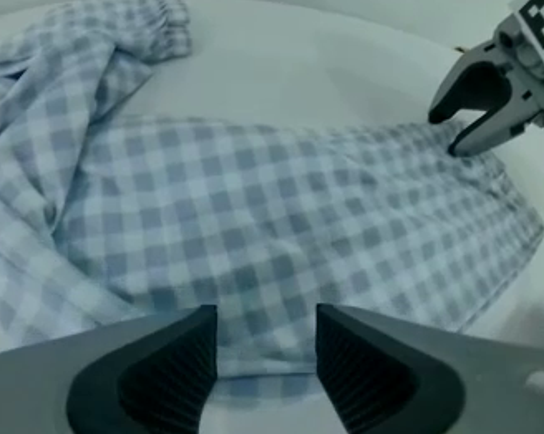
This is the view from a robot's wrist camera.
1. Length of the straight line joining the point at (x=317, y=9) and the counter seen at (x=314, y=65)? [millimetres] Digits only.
323
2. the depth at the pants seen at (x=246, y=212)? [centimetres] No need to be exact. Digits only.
14
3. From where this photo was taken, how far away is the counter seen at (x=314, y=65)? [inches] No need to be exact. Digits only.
10
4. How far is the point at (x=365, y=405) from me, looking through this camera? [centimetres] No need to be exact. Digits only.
7
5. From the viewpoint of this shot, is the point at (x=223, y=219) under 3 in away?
no
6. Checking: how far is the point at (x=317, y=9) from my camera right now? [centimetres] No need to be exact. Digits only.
43
